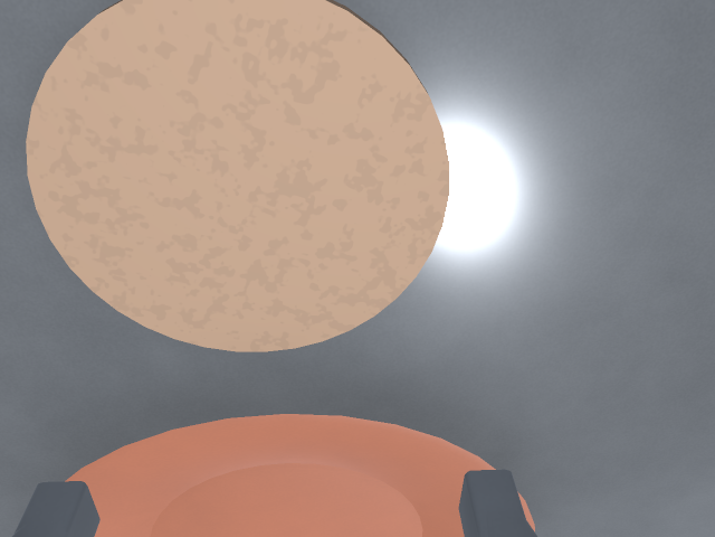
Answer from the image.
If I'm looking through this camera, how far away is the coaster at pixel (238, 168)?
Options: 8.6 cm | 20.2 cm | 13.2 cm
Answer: 13.2 cm
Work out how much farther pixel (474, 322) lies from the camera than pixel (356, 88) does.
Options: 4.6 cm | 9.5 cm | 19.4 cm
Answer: 4.6 cm
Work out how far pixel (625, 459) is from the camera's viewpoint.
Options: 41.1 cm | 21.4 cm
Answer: 21.4 cm
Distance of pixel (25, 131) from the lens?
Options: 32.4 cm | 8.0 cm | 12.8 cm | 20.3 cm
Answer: 12.8 cm
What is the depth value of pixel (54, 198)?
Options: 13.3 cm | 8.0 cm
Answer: 13.3 cm
